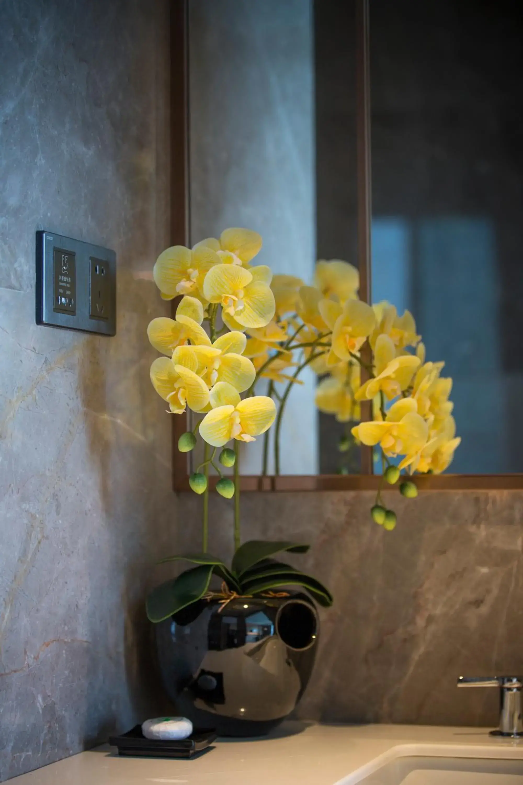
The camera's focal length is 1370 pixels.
What is the depth value of the dark glossy ceramic vase? Measure in cm. No need to be exact. Just the number. 153
What is the depth value of the light switch panel @ (75,284)? Measure in cm. No need to be exact. Just the number. 156
What is the depth value of the potted orchid plant? Measure in cm. No need to be exact. Just the number. 151
What is the depth value of the green orchid leaf @ (290,582)? Measure in cm. No need to be exact. Just the number. 159
What is the depth value of the black soap dish? Measure in cm. No need to be exact. Just the number. 149
What is the depth value of the spot at pixel (168,504)? Measure in cm. No need to be exact. Just the number. 176
I'd like the distance from the camera to the spot at pixel (102,363). Measure in cm. No need to be exact. Just the number. 161
Please tell me the depth of the spot at pixel (81,229) as seen from the camera. Measure in cm. No need to be exact. Just the number. 158
